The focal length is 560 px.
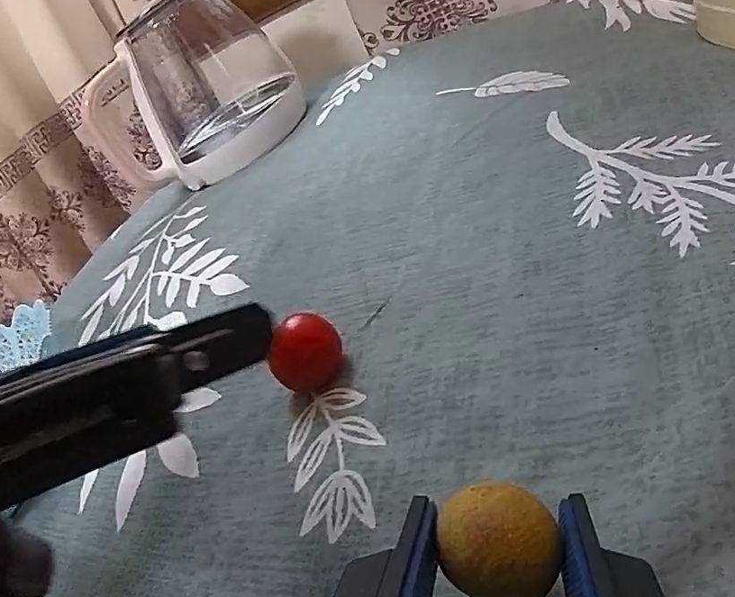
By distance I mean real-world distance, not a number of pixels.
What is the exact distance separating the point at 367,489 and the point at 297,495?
0.091ft

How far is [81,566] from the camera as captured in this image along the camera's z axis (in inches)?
8.11

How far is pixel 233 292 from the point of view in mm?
310

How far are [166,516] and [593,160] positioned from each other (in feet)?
0.791

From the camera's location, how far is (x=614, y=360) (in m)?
0.152

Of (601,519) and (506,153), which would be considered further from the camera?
(506,153)

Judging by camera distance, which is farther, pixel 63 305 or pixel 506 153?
pixel 63 305

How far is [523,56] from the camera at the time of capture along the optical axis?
0.382 metres

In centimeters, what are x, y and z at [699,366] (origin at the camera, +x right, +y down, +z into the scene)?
(9.2, 1.8, 13.5)

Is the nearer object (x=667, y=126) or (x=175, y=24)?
(x=667, y=126)

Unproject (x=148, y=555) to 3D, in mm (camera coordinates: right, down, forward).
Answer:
(-92, 96, 192)

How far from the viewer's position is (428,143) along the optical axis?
1.074ft

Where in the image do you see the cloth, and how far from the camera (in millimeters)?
[594,336], 163 millimeters

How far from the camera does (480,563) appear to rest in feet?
0.313

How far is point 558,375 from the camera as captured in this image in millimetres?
159

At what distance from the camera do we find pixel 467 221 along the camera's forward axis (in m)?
0.246

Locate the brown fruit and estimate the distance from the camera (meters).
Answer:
(499, 545), 0.095 meters

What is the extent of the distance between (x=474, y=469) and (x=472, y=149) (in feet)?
0.646

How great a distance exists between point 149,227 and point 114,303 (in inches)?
4.92
